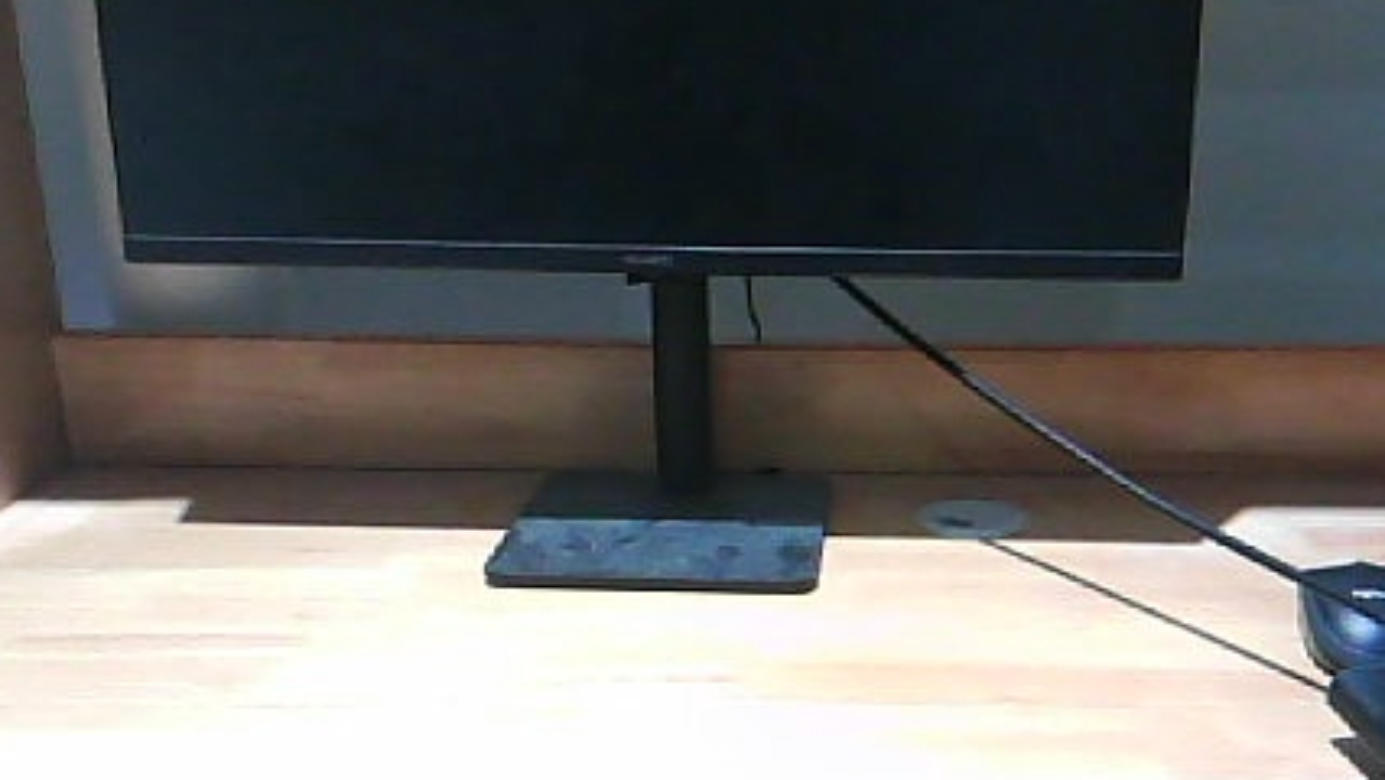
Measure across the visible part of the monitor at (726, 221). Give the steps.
Actual size ≈ 52.8 cm
Edge pixels: (125, 221), (1185, 221)
Size in pixels = 1185 − 125 = 1060 px
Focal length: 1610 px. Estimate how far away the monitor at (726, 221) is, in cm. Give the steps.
Distance from the camera = focal length × actual size ÷ size in pixels = 1610 × 52.8 ÷ 1060 = 80.2 cm
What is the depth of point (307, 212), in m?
0.815
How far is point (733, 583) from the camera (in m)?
0.822
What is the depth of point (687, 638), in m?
0.764
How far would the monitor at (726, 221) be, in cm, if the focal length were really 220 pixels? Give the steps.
Distance from the camera = focal length × actual size ÷ size in pixels = 220 × 52.8 ÷ 1060 = 11.0 cm
